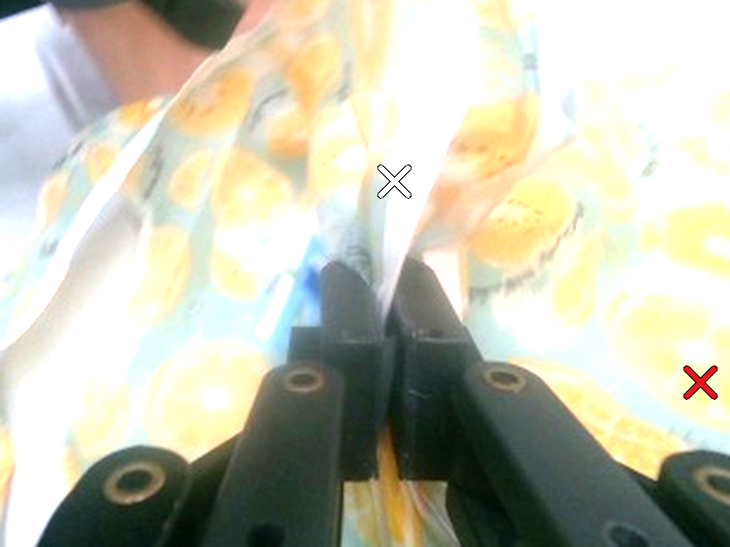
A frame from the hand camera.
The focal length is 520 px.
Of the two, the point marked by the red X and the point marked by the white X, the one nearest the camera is the point marked by the white X.
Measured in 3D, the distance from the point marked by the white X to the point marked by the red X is 6.1 inches.
